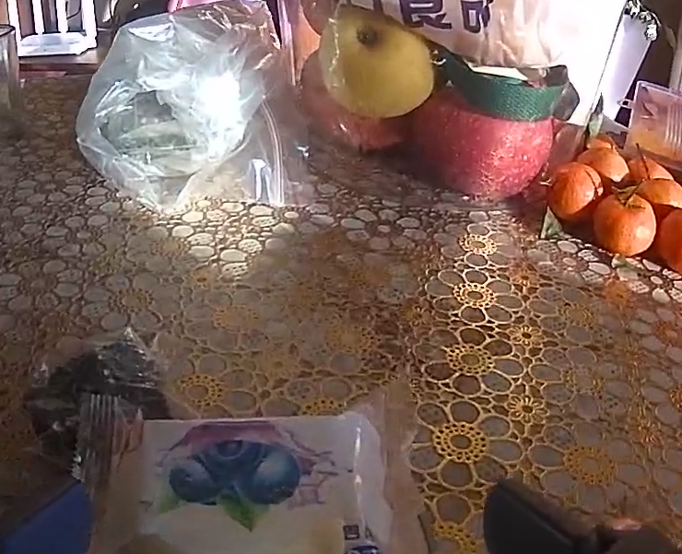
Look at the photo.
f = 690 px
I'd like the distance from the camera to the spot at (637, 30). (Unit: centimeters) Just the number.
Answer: 137.4
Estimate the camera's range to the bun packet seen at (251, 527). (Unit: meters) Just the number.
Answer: 0.151
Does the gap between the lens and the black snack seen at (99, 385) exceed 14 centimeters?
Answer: Yep.
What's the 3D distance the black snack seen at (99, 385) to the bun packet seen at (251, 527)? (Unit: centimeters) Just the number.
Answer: 8.4
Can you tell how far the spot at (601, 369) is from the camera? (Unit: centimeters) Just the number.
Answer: 27.4
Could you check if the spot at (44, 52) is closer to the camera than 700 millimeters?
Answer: Nope.
